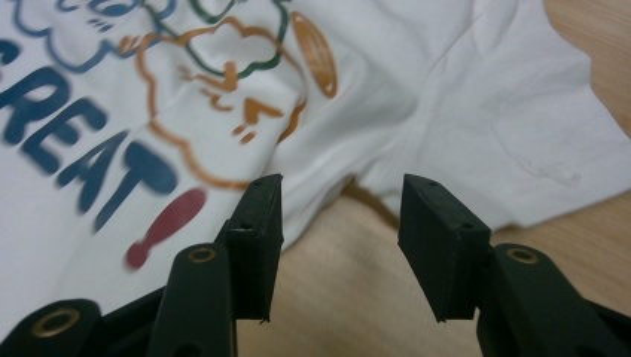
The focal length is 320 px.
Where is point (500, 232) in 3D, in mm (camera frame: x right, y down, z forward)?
(81, 24, 141)

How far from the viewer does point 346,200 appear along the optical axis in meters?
0.143

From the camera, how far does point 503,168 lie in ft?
0.495

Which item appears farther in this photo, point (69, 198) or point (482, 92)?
point (482, 92)

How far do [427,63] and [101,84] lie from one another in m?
0.167

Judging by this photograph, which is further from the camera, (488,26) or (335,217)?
(488,26)

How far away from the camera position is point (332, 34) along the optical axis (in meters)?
0.171

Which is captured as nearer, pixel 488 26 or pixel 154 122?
pixel 154 122

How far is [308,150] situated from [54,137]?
0.122m

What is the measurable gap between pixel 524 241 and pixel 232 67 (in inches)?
6.17

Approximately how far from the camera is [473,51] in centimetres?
17.5

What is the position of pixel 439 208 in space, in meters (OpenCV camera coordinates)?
(0.030, 0.007, 0.078)

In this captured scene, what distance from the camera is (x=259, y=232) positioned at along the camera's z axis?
70 millimetres

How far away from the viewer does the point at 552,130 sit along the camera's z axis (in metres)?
0.159

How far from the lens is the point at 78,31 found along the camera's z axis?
0.171 m

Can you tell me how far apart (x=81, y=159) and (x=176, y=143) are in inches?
1.97

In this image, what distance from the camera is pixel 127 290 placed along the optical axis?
11.0 cm

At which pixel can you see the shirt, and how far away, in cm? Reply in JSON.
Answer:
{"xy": [463, 97], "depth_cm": 16.4}
